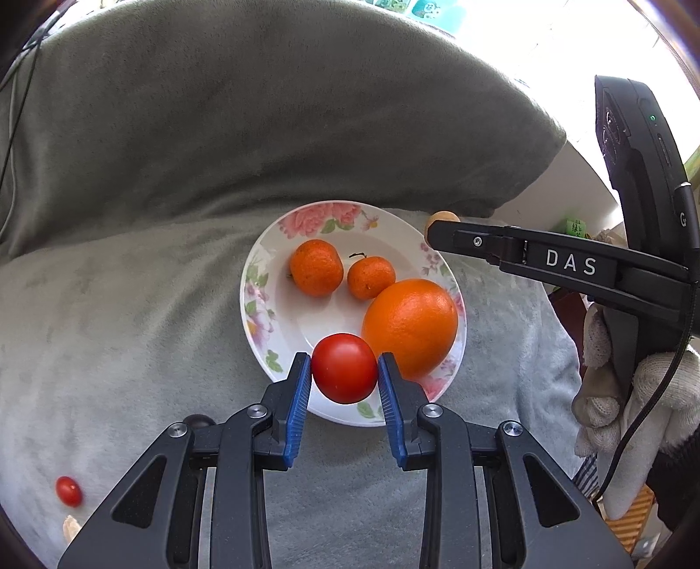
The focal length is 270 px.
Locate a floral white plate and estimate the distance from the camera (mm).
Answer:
(280, 324), 175 mm

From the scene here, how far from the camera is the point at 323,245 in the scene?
0.614ft

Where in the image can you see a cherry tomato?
(68, 491)

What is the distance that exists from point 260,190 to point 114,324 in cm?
17.6

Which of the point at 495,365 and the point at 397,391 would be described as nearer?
the point at 397,391

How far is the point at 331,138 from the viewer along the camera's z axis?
0.20m

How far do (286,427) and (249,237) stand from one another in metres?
0.17

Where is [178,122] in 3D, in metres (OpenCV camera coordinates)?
(-0.123, -0.125, 0.142)

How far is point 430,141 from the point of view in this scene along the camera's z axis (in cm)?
22.6

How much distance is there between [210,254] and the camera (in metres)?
0.19

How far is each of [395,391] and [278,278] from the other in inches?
5.00

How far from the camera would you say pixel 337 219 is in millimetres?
223

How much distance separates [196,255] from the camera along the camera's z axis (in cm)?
18.9

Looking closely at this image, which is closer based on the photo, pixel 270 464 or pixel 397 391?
pixel 270 464

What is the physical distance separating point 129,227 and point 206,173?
9.4 cm

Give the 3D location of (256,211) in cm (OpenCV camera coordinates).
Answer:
(-8.5, -7.6, 24.0)

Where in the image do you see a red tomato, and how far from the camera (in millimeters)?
(343,367), 109 millimeters

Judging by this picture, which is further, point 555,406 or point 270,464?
point 555,406

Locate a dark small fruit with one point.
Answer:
(199, 422)

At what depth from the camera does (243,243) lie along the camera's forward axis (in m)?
0.21

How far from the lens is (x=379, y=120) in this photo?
0.20 m

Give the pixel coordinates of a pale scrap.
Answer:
(70, 527)
